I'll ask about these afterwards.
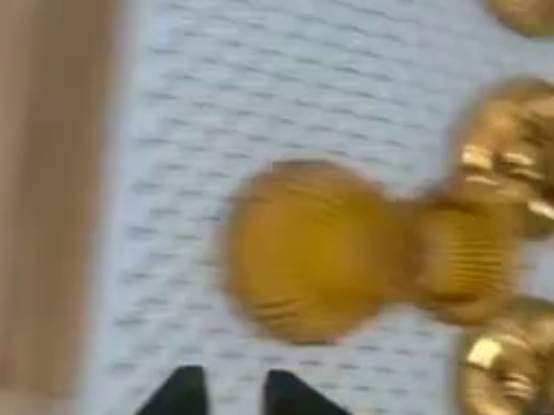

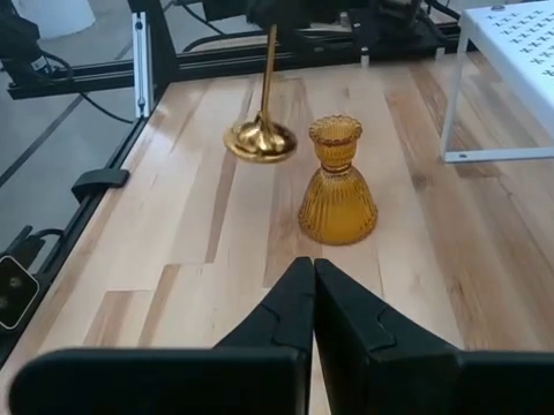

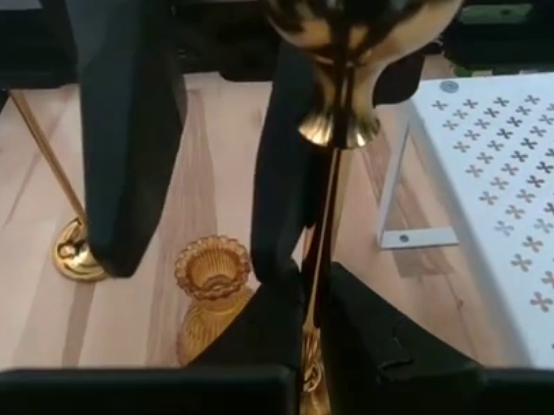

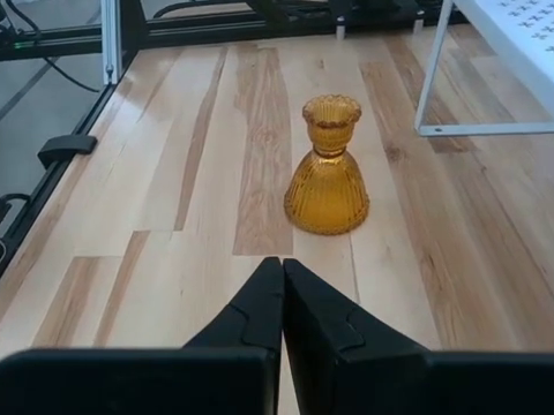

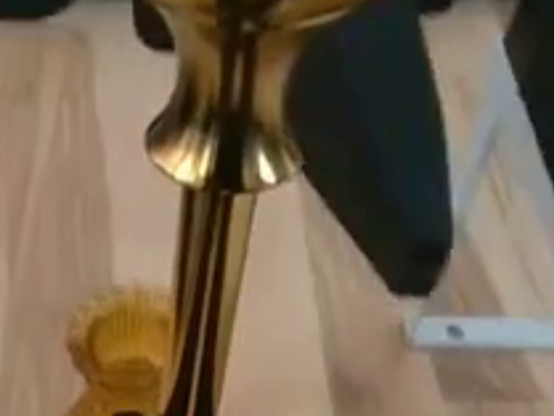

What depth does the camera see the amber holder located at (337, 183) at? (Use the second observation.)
Approx. 300mm.
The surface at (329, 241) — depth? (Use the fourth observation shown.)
Approx. 288mm.
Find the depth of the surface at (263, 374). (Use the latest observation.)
Approx. 347mm.
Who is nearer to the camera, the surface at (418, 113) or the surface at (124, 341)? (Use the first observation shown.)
The surface at (124, 341).
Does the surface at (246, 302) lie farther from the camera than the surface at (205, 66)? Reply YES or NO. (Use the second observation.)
NO.
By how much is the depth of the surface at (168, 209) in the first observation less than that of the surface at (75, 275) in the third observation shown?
84mm.
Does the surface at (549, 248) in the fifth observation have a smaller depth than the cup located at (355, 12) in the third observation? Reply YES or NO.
NO.
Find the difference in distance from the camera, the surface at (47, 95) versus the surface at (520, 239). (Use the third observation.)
Approx. 301mm.
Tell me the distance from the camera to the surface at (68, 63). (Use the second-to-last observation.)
Approx. 549mm.
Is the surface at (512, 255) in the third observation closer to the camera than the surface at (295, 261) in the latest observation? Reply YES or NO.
YES.
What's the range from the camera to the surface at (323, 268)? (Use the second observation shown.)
Approx. 94mm.
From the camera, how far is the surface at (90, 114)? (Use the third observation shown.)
Approx. 69mm.
